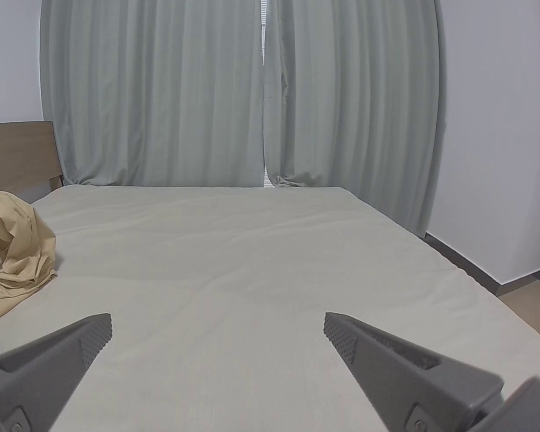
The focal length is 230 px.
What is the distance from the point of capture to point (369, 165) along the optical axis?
154.1 cm

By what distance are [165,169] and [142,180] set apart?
0.565 feet

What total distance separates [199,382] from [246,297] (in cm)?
22.5

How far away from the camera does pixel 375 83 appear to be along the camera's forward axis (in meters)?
1.332

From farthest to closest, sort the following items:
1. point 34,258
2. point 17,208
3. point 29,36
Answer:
point 29,36 → point 34,258 → point 17,208

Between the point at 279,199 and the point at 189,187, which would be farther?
the point at 189,187

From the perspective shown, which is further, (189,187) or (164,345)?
(189,187)

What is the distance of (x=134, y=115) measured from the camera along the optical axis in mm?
1192

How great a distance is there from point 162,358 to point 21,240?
17.01 inches

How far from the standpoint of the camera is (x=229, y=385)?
31.0 centimetres

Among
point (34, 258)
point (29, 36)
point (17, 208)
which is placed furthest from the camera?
point (29, 36)

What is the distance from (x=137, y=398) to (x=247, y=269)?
40.5 centimetres

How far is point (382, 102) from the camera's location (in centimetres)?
136.2

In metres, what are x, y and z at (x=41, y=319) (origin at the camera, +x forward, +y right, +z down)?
(0.313, -0.469, 0.239)

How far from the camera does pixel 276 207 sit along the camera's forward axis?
111.0cm

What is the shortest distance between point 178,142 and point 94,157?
0.604m

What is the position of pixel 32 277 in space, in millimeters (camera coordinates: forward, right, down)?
(365, -568, 167)

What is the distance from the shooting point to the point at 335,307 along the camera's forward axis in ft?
1.643

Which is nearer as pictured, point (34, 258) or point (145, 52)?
point (34, 258)

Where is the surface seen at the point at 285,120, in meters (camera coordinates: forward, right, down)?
(1.368, 0.111, -0.585)

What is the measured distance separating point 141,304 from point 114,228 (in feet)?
1.486

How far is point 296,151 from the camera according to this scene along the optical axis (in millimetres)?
1415

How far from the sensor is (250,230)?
2.800 ft
